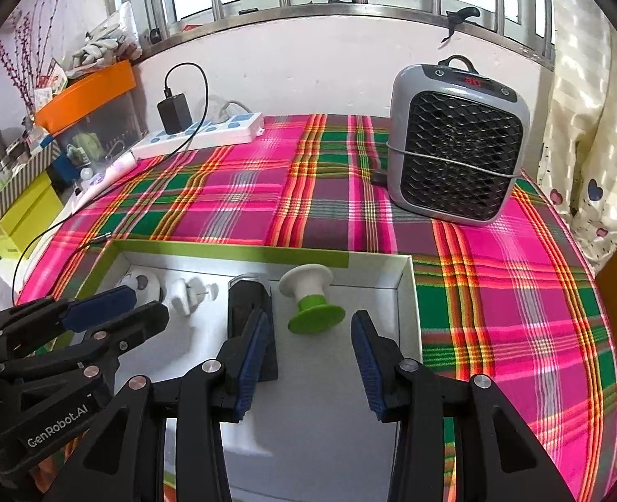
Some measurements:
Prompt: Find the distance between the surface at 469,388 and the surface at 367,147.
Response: About 0.314 m

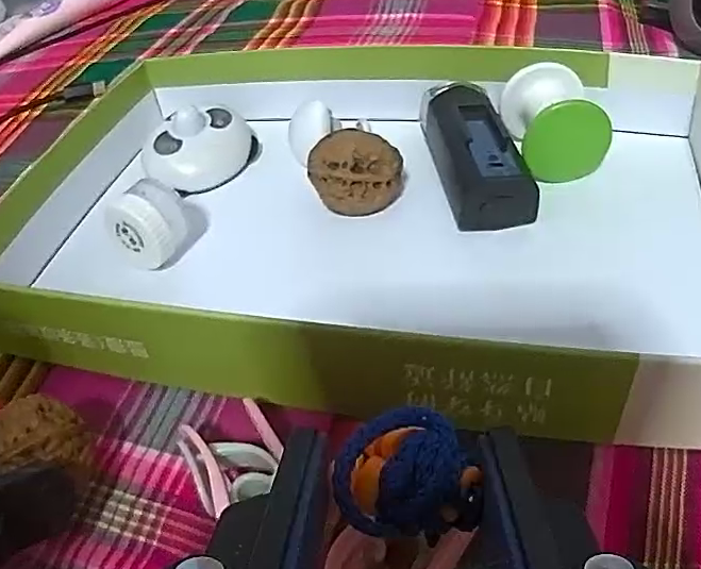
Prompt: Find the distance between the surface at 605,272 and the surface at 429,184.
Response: About 0.073 m

